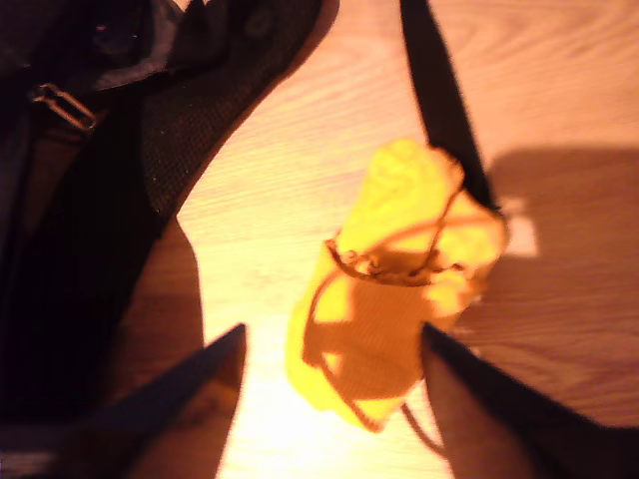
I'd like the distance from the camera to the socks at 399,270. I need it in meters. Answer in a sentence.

From the lens, the socks at 399,270 are about 0.233 metres away.

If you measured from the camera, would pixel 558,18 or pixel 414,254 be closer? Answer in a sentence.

When pixel 558,18 and pixel 414,254 are compared by distance to the camera, the closer is pixel 414,254.

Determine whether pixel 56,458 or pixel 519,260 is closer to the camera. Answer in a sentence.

Of pixel 519,260 and pixel 56,458, the one nearer the lens is pixel 56,458.

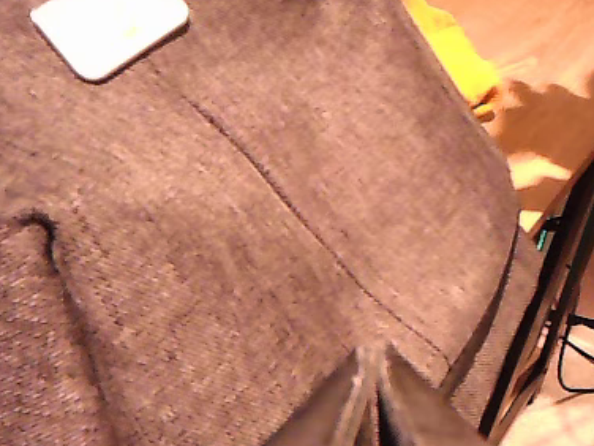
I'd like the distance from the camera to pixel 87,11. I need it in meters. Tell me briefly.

From the lens, pixel 87,11 is about 0.225 metres away.

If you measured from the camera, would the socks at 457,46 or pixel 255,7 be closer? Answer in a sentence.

When the socks at 457,46 and pixel 255,7 are compared by distance to the camera, the closer is pixel 255,7.

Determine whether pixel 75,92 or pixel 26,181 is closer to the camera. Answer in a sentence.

Of pixel 26,181 and pixel 75,92, the one nearer the lens is pixel 26,181.

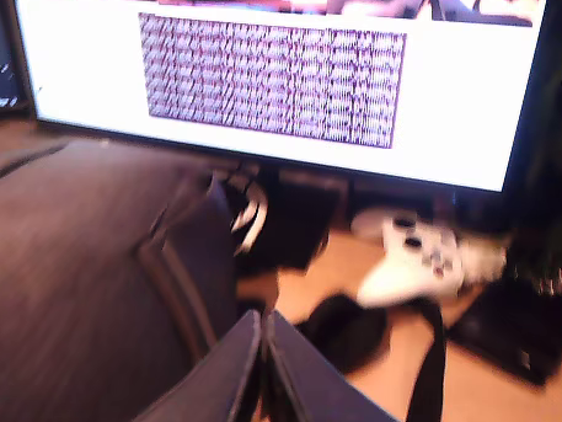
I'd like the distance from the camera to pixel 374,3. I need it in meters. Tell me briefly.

From the lens, pixel 374,3 is about 0.493 metres away.

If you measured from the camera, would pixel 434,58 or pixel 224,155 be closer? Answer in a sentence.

When pixel 434,58 and pixel 224,155 are compared by distance to the camera, the closer is pixel 434,58.

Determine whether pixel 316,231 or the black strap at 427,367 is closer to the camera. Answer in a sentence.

Of the black strap at 427,367 and pixel 316,231, the one nearer the lens is the black strap at 427,367.

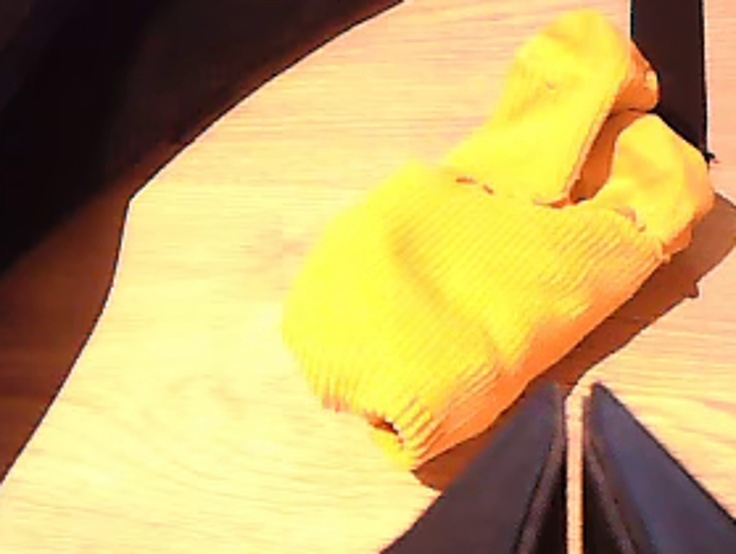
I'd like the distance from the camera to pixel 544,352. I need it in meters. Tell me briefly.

From the lens, pixel 544,352 is about 0.311 metres away.

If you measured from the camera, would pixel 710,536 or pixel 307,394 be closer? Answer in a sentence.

When pixel 710,536 and pixel 307,394 are compared by distance to the camera, the closer is pixel 710,536.

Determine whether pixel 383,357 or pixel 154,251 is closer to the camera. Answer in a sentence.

Of pixel 154,251 and pixel 383,357, the one nearer the lens is pixel 383,357.

